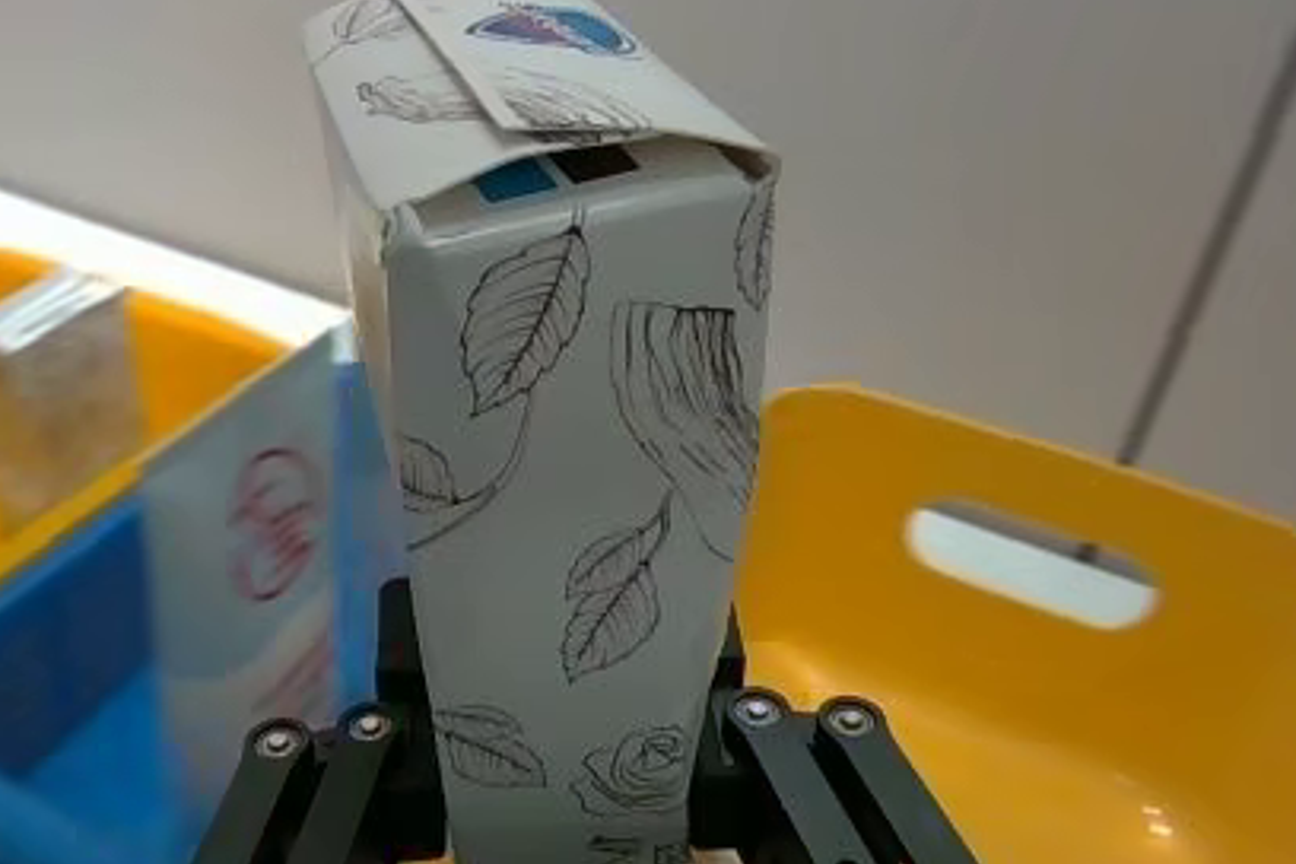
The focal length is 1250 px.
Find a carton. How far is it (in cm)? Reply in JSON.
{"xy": [557, 211], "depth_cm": 10.1}
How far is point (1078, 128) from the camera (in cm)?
44.2
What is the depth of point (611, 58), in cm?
12.3
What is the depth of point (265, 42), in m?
0.612
